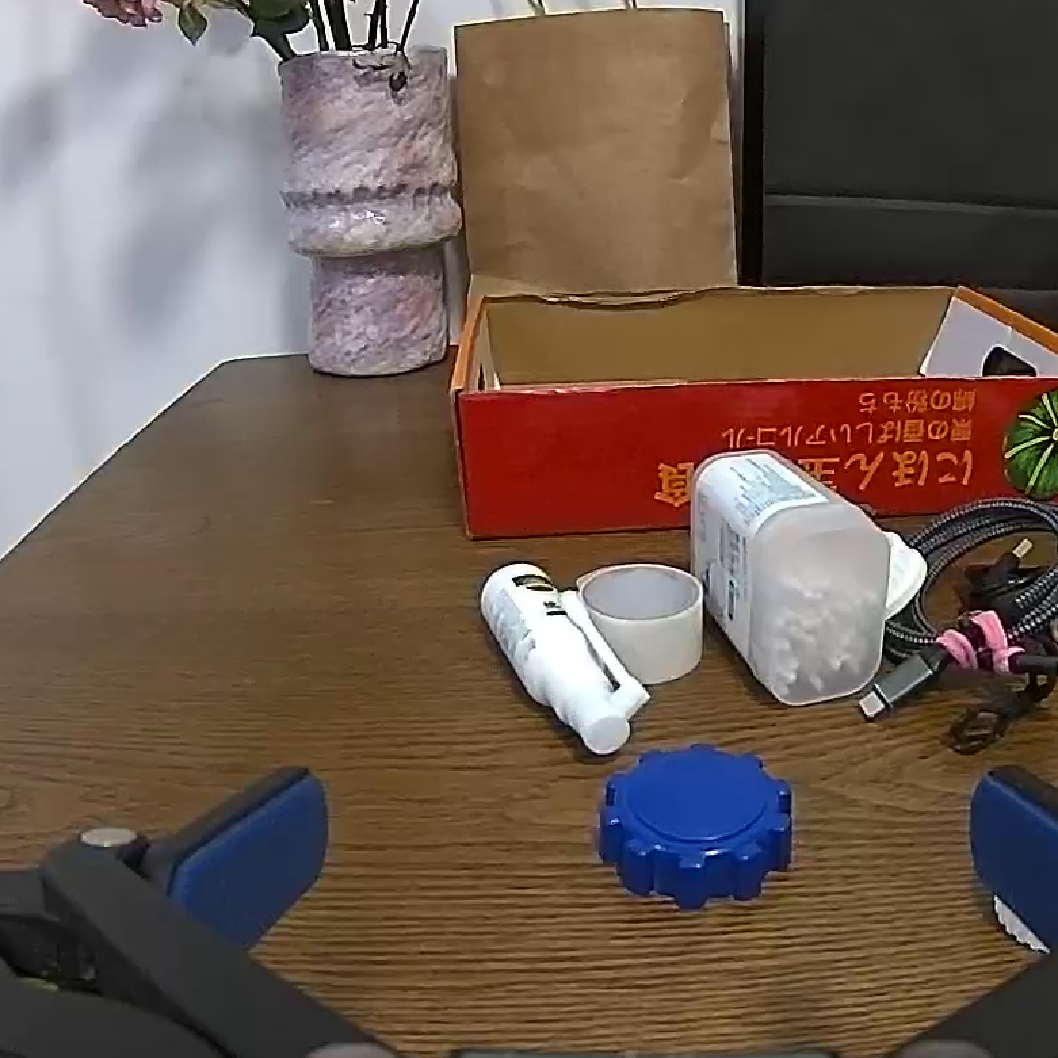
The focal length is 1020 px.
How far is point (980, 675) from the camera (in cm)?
35.2
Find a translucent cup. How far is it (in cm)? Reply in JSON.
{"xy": [645, 623], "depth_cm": 34.4}
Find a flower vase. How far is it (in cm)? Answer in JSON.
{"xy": [370, 206], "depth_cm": 66.1}
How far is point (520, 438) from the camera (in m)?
0.44
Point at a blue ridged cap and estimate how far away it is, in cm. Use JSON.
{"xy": [696, 821], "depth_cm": 26.1}
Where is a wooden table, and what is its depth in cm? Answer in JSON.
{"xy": [332, 599], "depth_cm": 41.1}
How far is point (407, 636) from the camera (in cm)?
38.5
